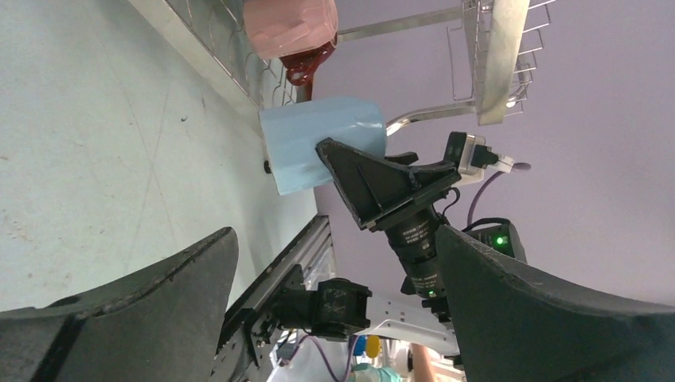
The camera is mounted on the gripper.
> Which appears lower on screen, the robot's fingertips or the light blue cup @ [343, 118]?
the robot's fingertips
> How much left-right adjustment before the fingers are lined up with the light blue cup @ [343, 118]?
right by 0.006 m
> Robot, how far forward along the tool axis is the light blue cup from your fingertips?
0.162 m
